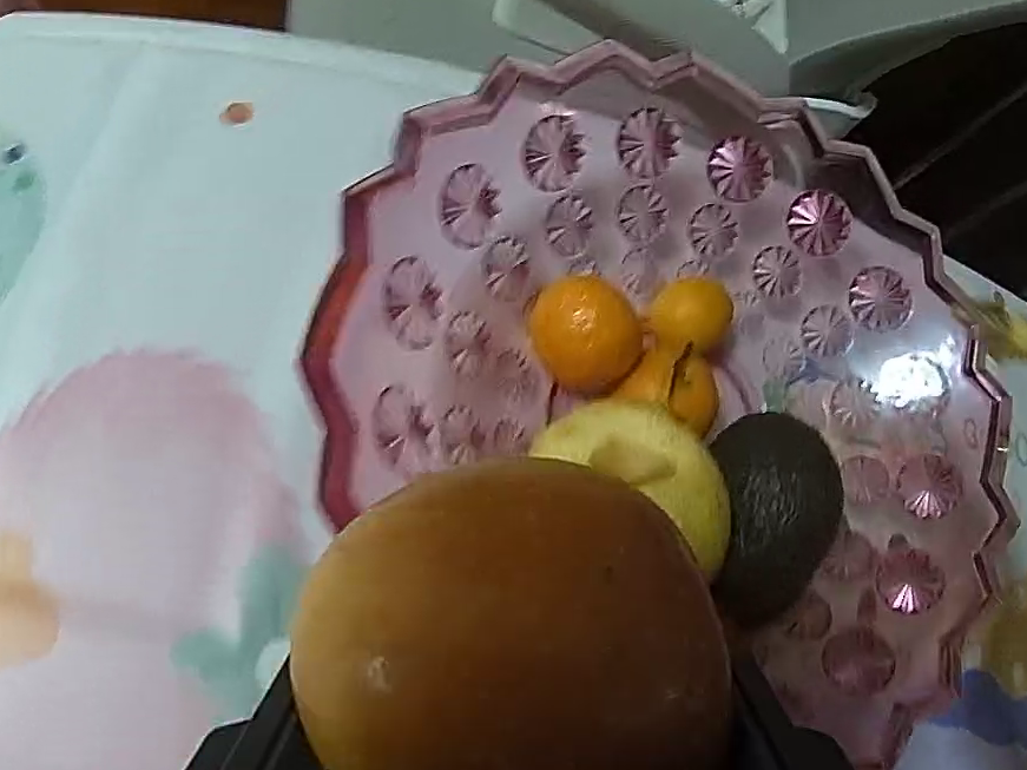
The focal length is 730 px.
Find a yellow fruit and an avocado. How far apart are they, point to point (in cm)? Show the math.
Yellow fruit: pixel (585, 330), depth ≈ 23.6 cm
Avocado: pixel (775, 464), depth ≈ 23.2 cm
Gap in the image plane ≈ 7.7 cm
Depth gap = 23.6 − 23.2 = 0.4 cm
Distance = √(gap in the image plane² + depth gap²) = √(7.7² + 0.4²) = 7.7 cm
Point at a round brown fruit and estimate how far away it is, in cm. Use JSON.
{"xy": [513, 688], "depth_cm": 8.2}
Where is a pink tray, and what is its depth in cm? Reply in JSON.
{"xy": [618, 166], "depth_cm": 26.1}
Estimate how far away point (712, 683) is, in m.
0.09
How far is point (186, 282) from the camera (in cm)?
24.2
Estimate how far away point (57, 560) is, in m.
0.21
